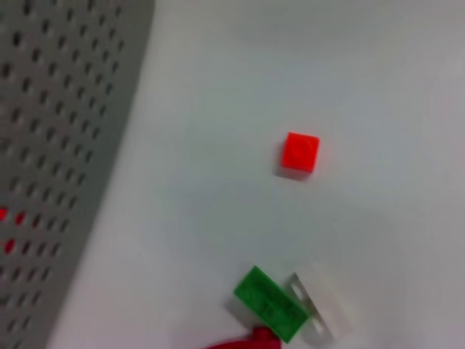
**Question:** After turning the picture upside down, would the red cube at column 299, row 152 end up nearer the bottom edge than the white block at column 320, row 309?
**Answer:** yes

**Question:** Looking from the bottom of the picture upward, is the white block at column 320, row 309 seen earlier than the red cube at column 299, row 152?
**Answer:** yes

